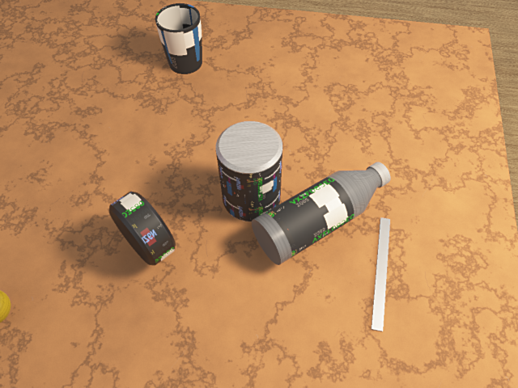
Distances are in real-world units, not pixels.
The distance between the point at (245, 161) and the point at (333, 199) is 113 mm.
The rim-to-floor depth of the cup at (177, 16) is 77 mm.
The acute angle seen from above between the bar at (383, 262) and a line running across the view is 78°.
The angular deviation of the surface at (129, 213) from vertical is 87°.
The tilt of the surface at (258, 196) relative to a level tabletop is 90°.
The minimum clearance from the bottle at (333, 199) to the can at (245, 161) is 9 mm.
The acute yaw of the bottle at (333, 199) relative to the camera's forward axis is 57°.
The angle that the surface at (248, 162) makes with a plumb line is 90°.
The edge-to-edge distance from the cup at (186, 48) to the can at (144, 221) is 256 mm.
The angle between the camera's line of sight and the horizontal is 56°.
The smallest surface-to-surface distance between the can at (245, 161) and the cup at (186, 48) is 210 mm.
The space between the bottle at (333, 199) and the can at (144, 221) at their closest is 90 mm.
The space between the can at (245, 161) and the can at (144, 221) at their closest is 82 mm.
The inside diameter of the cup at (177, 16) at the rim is 58 mm.
